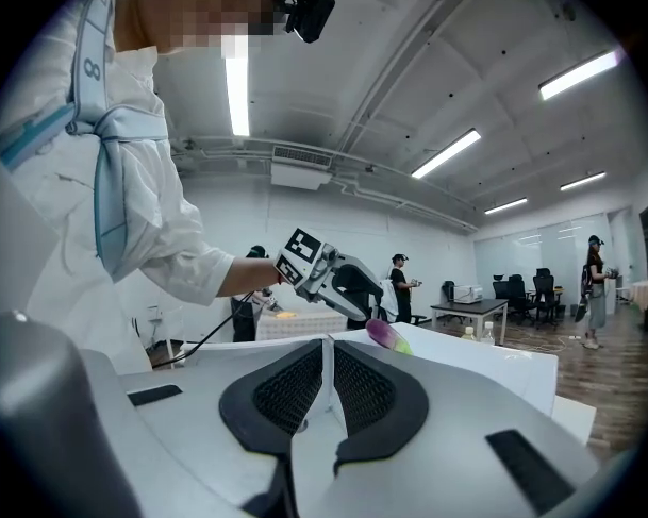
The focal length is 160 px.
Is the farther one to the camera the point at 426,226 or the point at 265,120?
the point at 426,226

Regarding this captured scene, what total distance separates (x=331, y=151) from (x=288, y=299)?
7.859 feet

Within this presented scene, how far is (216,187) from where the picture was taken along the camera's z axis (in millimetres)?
2454

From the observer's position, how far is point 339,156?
265.8 centimetres

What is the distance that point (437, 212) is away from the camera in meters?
3.316

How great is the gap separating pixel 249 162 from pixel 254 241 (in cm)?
153.1

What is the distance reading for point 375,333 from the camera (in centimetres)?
35.3

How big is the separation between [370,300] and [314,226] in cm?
180.6

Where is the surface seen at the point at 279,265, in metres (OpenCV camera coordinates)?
(-0.079, 0.011, 0.281)

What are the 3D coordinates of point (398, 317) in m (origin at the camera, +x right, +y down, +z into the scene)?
(1.146, 0.900, 2.270)

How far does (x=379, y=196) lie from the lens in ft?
9.563

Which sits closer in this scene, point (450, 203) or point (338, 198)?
point (338, 198)

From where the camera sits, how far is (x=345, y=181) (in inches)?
102.94

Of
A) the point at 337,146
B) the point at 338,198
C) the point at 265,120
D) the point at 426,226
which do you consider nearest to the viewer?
the point at 265,120

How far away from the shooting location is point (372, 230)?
128.83 inches

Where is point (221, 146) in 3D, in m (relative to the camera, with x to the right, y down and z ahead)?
(-1.645, -1.825, 2.039)

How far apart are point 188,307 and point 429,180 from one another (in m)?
5.745

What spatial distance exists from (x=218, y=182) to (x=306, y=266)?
3225 millimetres

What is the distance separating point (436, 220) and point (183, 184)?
6.007 metres

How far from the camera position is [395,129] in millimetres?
2138

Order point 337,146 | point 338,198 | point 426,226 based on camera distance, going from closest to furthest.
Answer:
point 337,146 < point 338,198 < point 426,226

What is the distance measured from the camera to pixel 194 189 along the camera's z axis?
2326mm
